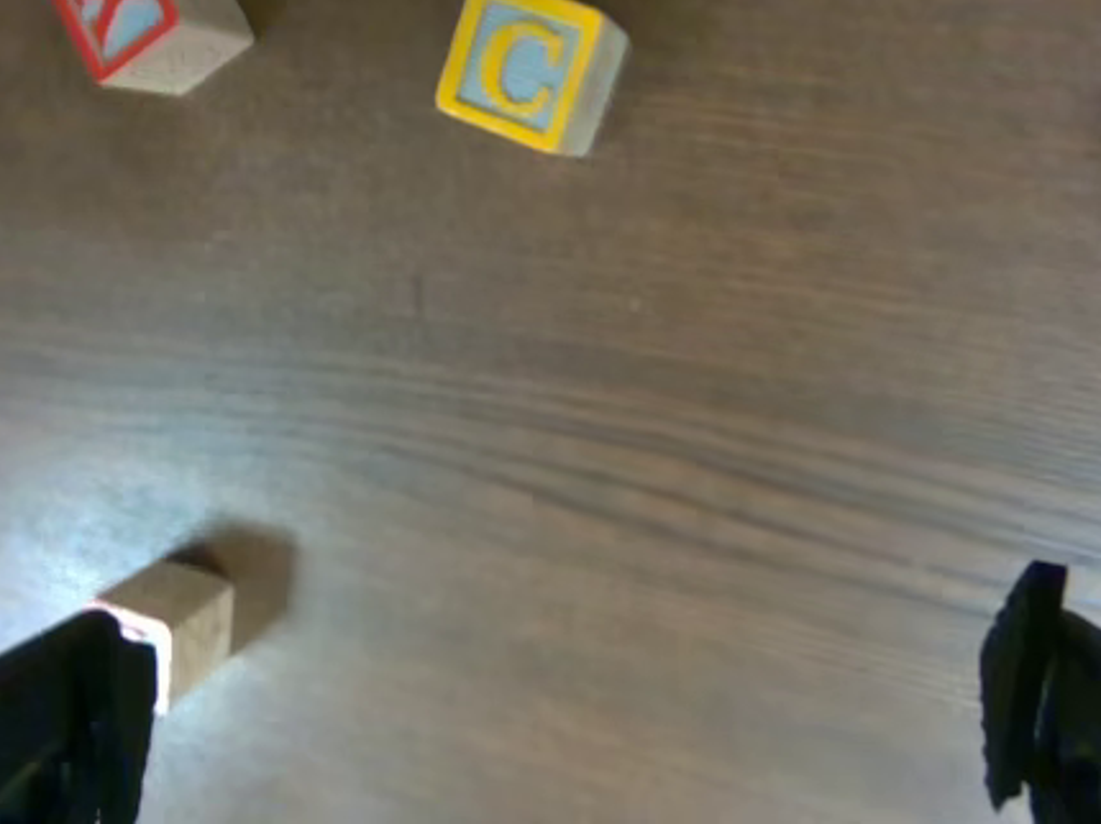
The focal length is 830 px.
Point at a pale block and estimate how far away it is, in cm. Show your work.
Location: (170, 605)
Edges: (146, 568), (209, 674)
Size in the image = sqrt((209 - 146)**2 + (674 - 568)**2) = 123 px
Physical size ~ 3.9 cm
Distance = focal length * physical size / size in the image = 830 * 3.9 / 123 = 26.3 cm
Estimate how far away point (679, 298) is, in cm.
20.5
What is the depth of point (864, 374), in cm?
19.6
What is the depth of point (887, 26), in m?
0.179
